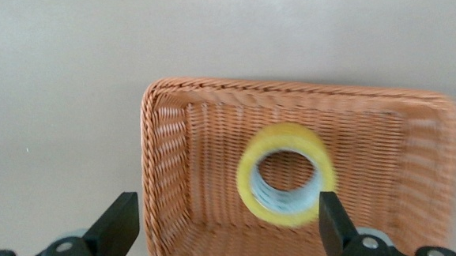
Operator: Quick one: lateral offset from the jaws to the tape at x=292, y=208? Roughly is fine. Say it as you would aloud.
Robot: Right by sixty-four millimetres
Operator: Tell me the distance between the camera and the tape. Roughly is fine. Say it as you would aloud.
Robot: Three hundred seventy-six millimetres
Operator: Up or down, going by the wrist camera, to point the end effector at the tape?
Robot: Down
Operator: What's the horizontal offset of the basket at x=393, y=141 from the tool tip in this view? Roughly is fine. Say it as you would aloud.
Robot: Right by one hundred ninety-one millimetres
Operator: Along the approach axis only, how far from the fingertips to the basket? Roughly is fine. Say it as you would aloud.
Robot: Two hundred seventeen millimetres
